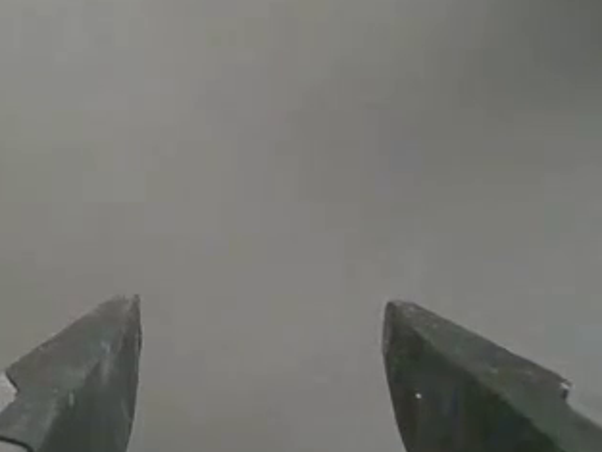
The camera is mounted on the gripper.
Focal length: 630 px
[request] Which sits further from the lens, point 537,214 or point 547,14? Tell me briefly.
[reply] Point 547,14.
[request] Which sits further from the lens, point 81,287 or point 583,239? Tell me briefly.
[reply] Point 583,239.
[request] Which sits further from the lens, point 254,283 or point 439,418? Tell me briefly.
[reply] Point 254,283.
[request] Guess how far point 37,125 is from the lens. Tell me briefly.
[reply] Its depth is about 9.6 inches.
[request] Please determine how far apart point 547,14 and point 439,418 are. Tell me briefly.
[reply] Just about 10.6 inches.
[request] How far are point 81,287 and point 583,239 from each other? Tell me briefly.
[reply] ~7.8 inches
